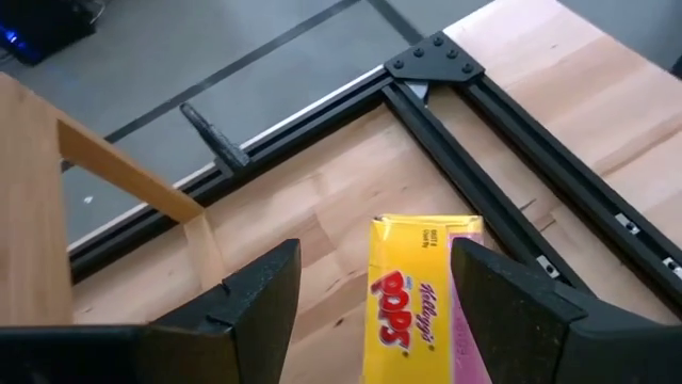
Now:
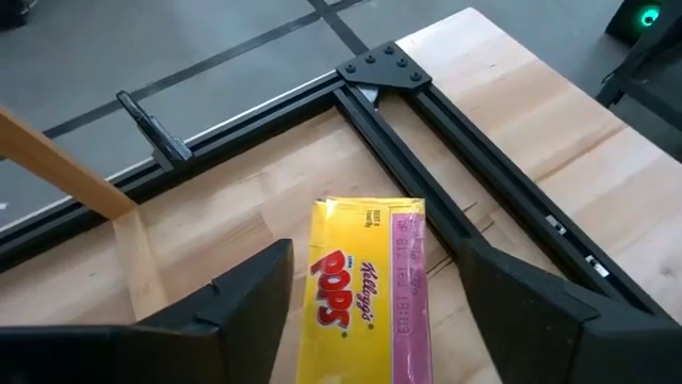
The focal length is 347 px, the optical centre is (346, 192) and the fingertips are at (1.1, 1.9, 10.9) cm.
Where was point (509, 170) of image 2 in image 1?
[571, 163]
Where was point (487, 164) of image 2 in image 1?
[546, 159]
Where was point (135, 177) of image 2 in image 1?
[201, 183]
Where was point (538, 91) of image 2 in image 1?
[608, 71]
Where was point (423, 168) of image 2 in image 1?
[477, 165]
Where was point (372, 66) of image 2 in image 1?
[421, 60]
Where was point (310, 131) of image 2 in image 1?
[359, 130]
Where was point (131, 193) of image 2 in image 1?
[198, 198]
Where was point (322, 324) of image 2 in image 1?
[384, 343]
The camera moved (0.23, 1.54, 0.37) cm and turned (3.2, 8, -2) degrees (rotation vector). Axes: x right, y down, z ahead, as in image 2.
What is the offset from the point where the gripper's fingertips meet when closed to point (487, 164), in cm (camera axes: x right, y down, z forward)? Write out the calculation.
Match in image 1: (546, 159)
Lens distortion: small
Without the rotation = (546, 159) rotated by (-3.2, -8, 2) degrees = (486, 186)
Disparity in y = 186 - 164 = 22 px
Pixels from centre = 186 - 192 = -6 px
Depth = (focal length * move down - pixels from centre * move ahead) / disparity = (347 * 1.54 - (-6) * 0.37) / 22 = (534.38 - (-2.22)) / 22 = 536.6 / 22 = 24.4 cm
Right of the camera = (x - centre x) * depth / focal length = (487 - 346) * 24.4 / 347 = 9.9 cm
Down from the camera = (y - centre y) * depth / focal length = (164 - 192) * 24.4 / 347 = -2.0 cm
From the fingertips = (right, down, depth) - fingertips = (9.9, -2.0, 24.4) - (1.1, 1.9, 10.9) = (8.8, -3.9, 13.5) cm
Between the fingers? no
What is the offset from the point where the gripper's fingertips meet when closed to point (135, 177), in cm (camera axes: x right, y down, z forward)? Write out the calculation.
Match in image 1: (201, 183)
Lens distortion: small
Without the rotation = (201, 183) rotated by (-3.2, -8, 2) degrees = (140, 196)
Disparity in y = 196 - 177 = 19 px
Pixels from centre = 196 - 192 = 4 px
Depth = (focal length * move down - pixels from centre * move ahead) / disparity = (347 * 1.54 - 4 * 0.37) / 19 = (534.38 - 1.48) / 19 = 532.9 / 19 = 28.0 cm
Right of the camera ≈ -17.2 cm
Down from the camera ≈ -1.2 cm
From the fingertips = (right, down, depth) - fingertips = (-17.2, -1.2, 28.0) - (1.1, 1.9, 10.9) = (-18.3, -3.1, 17.1) cm
Between the fingers? no
